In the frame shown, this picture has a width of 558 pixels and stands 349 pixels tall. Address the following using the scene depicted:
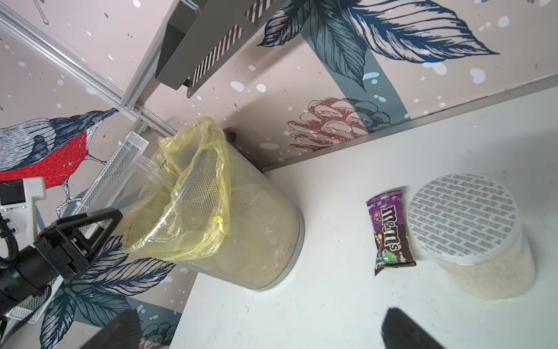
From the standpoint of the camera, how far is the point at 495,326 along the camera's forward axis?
280 millimetres

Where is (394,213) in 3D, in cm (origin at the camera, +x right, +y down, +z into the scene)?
(17.8, 5.8, 39.8)

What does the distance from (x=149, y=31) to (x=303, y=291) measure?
60.3 centimetres

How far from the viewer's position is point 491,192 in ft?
0.778

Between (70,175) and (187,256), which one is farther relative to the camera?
(70,175)

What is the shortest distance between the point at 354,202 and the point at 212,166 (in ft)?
0.917

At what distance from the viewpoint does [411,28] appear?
1.320 ft

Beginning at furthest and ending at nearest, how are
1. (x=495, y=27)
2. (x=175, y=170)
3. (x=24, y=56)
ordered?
(x=24, y=56)
(x=175, y=170)
(x=495, y=27)

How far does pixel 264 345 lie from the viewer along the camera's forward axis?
45.6 cm

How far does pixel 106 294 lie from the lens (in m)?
0.638

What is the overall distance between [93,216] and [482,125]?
0.600m

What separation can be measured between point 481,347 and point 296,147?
1.720 ft

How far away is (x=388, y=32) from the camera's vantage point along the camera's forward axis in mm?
416

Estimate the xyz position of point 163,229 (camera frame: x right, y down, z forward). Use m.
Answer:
(-0.162, 0.071, 0.332)

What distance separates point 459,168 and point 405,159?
3.34 inches

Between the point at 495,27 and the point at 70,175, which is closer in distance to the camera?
the point at 495,27

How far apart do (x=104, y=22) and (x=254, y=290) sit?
65.3 centimetres

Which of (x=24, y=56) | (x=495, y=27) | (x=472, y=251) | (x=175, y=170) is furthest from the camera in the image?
(x=24, y=56)

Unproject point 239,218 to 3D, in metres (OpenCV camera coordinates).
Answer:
(-0.069, 0.071, 0.418)

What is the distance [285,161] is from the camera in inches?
30.13

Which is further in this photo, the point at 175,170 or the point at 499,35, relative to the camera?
the point at 175,170

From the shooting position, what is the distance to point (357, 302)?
0.386 metres

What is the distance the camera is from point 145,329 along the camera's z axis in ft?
2.260
